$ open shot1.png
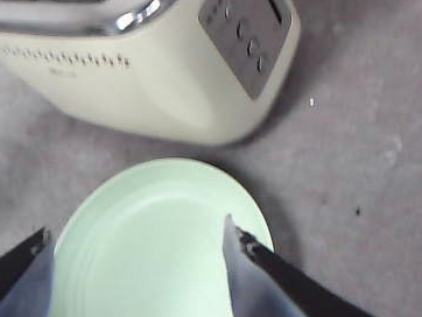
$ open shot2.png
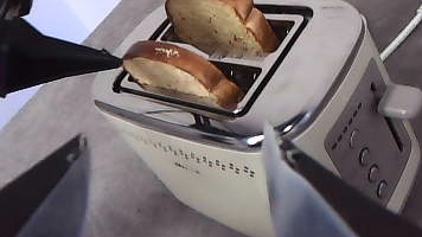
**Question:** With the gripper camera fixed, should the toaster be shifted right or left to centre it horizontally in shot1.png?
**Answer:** Right

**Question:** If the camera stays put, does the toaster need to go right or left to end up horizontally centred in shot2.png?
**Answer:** Left

